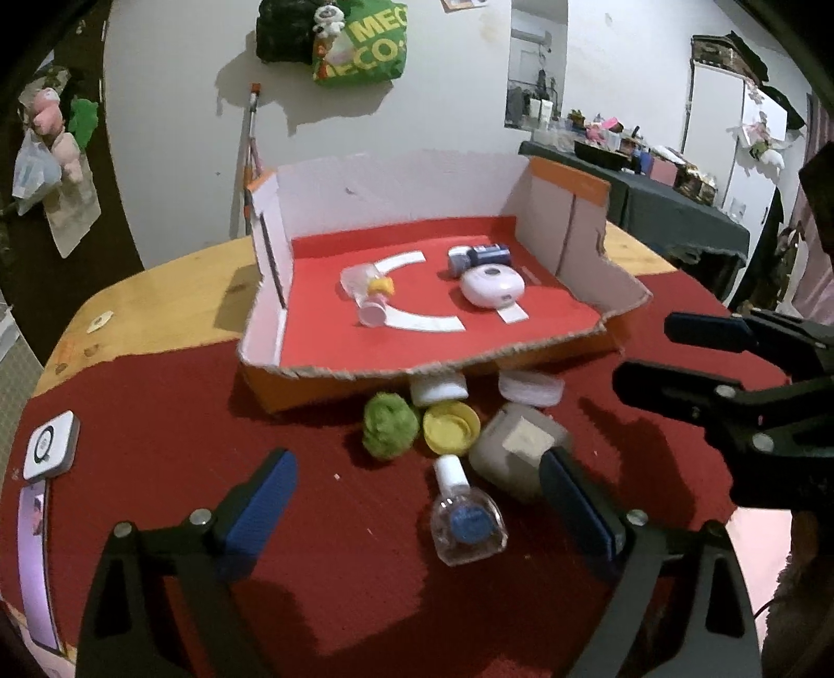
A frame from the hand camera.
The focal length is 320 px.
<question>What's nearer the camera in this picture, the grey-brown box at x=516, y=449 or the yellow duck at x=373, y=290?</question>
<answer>The grey-brown box</answer>
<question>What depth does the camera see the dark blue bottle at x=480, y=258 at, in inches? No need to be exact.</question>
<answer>11 in</answer>
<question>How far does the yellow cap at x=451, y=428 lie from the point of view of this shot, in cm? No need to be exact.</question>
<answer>17 cm</answer>
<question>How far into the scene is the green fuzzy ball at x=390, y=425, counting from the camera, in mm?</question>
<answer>148 mm</answer>
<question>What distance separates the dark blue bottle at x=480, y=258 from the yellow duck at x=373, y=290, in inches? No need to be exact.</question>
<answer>4 in</answer>
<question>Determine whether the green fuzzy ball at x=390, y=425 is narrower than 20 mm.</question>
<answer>Nope</answer>
